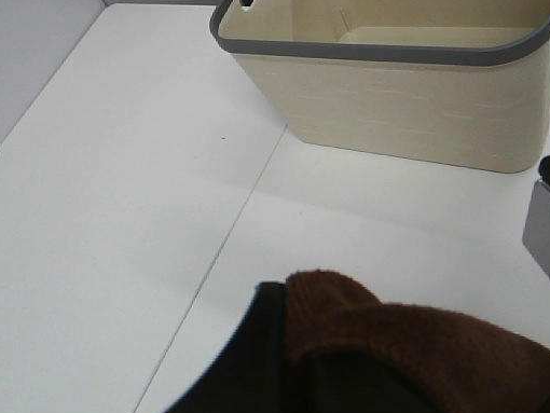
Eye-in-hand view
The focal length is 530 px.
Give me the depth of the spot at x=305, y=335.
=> Its depth is about 9 centimetres.
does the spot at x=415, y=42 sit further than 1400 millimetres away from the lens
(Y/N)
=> N
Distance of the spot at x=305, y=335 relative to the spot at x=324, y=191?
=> Somewhere around 59 centimetres.
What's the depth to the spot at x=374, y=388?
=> Roughly 8 centimetres.
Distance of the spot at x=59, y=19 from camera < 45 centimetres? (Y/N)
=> N
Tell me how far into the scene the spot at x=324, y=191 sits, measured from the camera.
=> Estimated at 68 centimetres.
